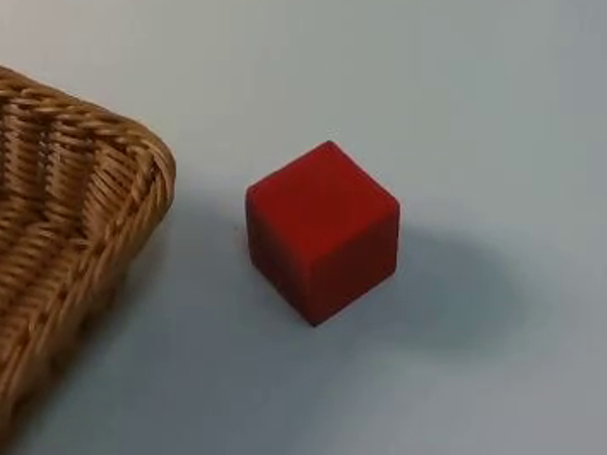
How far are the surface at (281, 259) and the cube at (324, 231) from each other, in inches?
Around 1.0 inches.

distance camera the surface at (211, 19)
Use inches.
The depth is 24.0 inches.

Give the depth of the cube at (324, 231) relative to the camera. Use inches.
Around 17.4 inches.

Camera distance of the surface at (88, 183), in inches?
Roughly 19.1 inches from the viewpoint.

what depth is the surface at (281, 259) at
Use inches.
Roughly 17.9 inches from the viewpoint.

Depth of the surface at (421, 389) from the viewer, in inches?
Approximately 17.7 inches.

